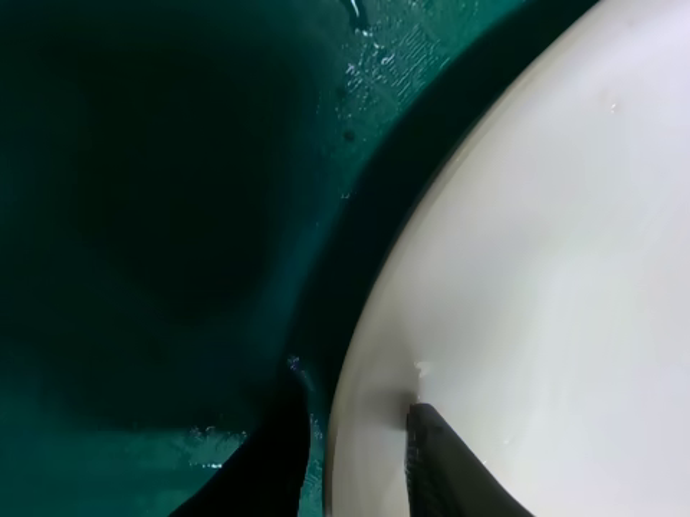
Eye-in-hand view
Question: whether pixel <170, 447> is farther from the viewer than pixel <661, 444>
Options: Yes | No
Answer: No

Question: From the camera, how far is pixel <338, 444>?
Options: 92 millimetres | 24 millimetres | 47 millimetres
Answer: 92 millimetres

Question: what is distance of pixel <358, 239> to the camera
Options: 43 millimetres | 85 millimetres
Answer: 85 millimetres

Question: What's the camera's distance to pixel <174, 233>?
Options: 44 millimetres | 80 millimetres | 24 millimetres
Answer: 80 millimetres

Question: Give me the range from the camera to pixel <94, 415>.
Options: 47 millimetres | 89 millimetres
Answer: 89 millimetres

